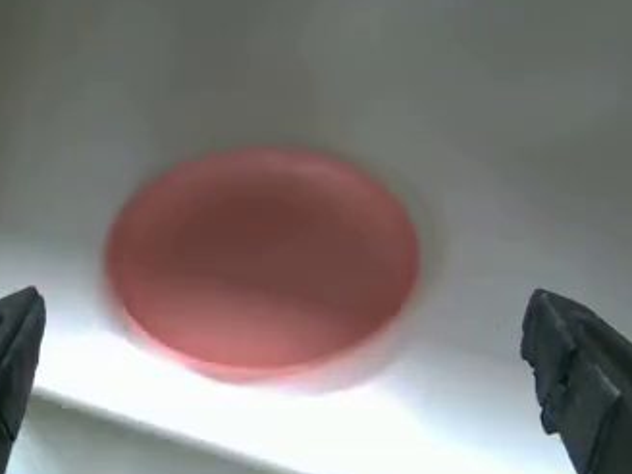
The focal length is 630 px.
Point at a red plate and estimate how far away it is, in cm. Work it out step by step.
Pixel: (261, 253)
Endpoints: (110, 279), (417, 245)
Size in pixels = √((417 - 110)² + (279 - 245)²) = 309 px
True size ≈ 16.1 cm
Distance from the camera = focal length · true size / size in pixels = 630 · 16.1 / 309 = 32.8 cm
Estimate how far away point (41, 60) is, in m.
0.454
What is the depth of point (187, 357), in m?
0.308
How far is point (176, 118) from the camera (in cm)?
40.9
